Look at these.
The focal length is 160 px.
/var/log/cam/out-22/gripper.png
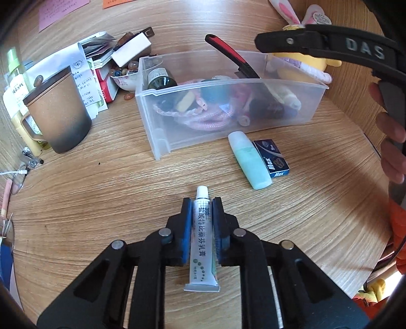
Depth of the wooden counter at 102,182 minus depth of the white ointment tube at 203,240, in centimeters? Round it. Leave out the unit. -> 5
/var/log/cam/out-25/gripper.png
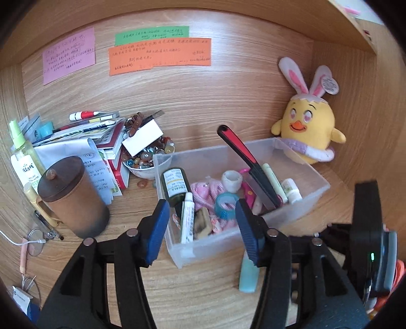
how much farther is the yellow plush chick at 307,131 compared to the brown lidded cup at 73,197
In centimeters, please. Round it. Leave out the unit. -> 14
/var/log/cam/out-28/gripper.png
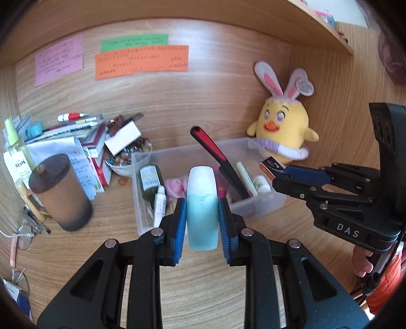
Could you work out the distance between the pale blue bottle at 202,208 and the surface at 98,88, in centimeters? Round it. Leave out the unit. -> 33
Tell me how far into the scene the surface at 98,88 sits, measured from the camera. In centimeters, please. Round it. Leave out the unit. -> 25
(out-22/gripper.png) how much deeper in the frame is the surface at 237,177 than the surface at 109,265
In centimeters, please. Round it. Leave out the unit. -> 10
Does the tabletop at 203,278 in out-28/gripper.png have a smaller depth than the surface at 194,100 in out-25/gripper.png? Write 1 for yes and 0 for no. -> 1
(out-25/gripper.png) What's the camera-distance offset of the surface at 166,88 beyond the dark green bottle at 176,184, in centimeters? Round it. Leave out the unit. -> 7
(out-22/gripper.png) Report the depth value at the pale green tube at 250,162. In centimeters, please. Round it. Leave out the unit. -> 15
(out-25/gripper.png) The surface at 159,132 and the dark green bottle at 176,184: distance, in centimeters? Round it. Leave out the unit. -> 11
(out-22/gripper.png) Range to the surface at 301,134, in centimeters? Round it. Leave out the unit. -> 19
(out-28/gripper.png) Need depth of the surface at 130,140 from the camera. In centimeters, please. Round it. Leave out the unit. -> 28
